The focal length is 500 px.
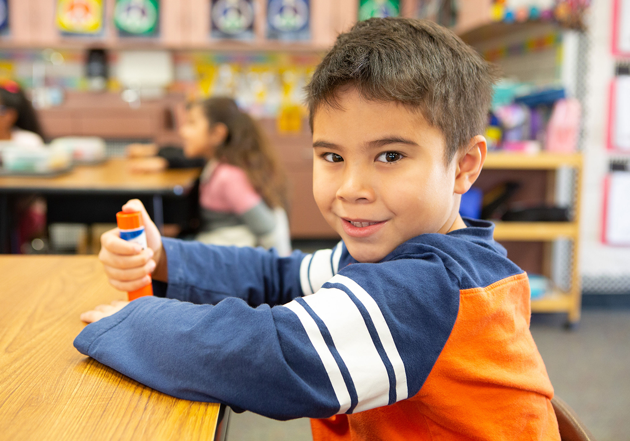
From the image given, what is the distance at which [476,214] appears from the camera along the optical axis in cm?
241

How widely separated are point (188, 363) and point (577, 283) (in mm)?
2289

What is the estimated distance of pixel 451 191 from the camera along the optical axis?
646 millimetres

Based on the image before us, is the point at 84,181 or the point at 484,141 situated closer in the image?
the point at 484,141

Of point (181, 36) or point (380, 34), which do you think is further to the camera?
point (181, 36)

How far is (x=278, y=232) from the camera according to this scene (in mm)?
2131

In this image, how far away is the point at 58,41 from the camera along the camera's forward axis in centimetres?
383

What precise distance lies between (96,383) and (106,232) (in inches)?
10.9

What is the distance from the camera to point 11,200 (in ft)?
6.40

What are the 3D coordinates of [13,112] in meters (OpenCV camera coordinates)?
(-1.64, -0.59, 2.74)

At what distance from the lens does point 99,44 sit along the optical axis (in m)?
3.86

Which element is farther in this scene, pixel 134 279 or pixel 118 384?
pixel 134 279

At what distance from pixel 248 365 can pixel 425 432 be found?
0.85 feet

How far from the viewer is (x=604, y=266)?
256 centimetres

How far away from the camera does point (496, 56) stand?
3.08 meters

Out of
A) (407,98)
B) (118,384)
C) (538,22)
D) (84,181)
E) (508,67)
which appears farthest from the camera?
(508,67)

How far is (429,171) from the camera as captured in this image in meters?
0.60

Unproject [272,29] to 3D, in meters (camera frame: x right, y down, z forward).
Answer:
(-0.33, -1.46, 3.85)

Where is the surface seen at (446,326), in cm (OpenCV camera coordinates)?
(14, 11, 53)

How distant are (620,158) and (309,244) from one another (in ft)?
7.04

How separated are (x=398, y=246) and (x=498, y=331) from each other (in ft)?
0.50

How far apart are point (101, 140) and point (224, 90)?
1028 mm

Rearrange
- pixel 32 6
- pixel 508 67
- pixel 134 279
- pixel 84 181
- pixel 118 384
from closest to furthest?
pixel 118 384
pixel 134 279
pixel 84 181
pixel 508 67
pixel 32 6
